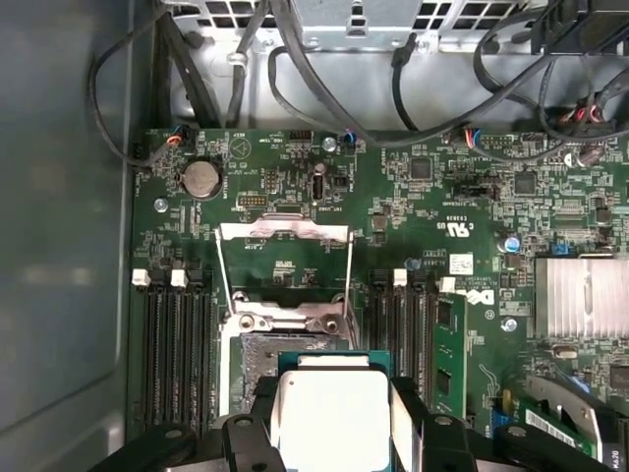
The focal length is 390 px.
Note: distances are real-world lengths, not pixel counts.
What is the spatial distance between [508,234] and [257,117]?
0.527 ft

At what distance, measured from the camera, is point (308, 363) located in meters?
0.157

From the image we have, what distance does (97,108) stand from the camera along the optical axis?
0.183 metres

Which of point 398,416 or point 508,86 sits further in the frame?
point 508,86

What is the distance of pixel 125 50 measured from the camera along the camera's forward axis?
0.207 meters

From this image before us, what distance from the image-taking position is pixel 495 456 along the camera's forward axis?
0.102 meters

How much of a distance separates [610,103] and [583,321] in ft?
0.426

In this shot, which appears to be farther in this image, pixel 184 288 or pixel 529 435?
pixel 184 288

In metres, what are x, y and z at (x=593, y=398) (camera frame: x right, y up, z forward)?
(0.113, -0.064, 0.155)

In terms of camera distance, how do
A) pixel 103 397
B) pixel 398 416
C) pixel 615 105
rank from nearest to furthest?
pixel 398 416 → pixel 103 397 → pixel 615 105

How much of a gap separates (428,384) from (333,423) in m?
0.082

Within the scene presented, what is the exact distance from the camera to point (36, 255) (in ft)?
0.491

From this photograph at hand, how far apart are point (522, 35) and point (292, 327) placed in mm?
218

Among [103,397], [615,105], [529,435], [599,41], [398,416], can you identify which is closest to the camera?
[529,435]

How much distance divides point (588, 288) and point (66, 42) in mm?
276

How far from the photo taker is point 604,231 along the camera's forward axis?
0.699 feet

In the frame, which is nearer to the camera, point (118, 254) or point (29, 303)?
point (29, 303)

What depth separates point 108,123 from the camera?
197mm

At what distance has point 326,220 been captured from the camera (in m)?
0.218

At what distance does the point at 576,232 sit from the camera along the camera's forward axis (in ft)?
0.705

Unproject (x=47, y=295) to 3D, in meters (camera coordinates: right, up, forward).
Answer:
(-0.107, -0.022, 0.156)

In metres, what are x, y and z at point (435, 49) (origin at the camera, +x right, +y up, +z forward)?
(0.075, 0.116, 0.235)

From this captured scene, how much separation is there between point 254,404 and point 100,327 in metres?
0.111
